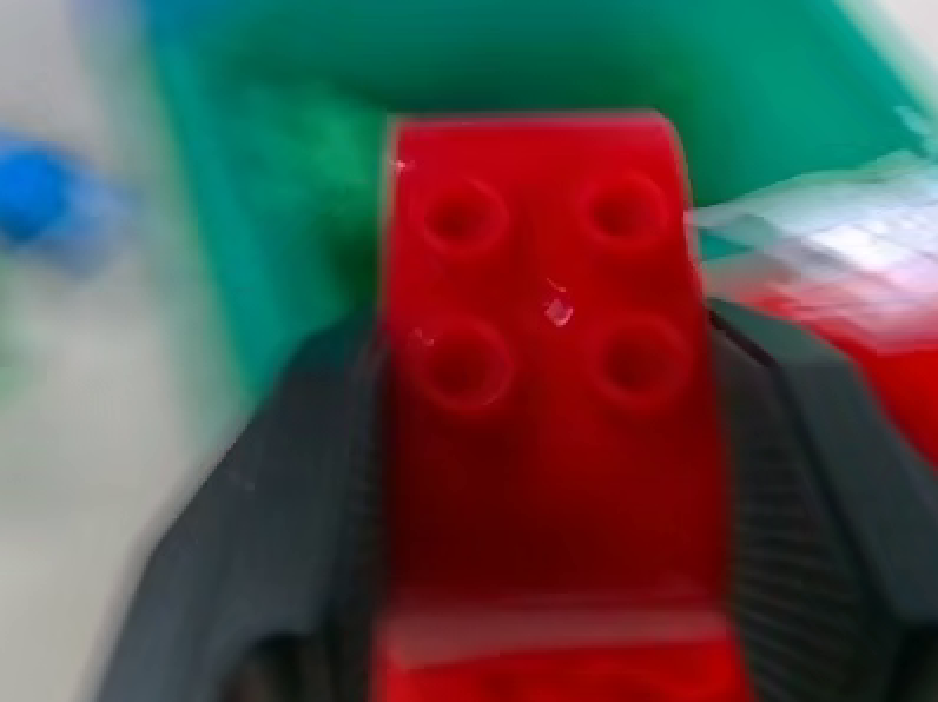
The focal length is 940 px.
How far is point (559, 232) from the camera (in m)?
0.089
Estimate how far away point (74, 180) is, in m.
0.231
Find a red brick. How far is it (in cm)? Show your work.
Position in the image: (547, 373)
Opposite edges: (547, 120), (559, 598)
Span in pixels = √((559 − 547)² + (598 − 120)²) = 478 px
Actual span ≈ 4.6 cm
Distance from the camera = focal length × actual span ÷ span in pixels = 940 × 4.6 ÷ 478 = 9.0 cm
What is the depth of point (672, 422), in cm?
8.0
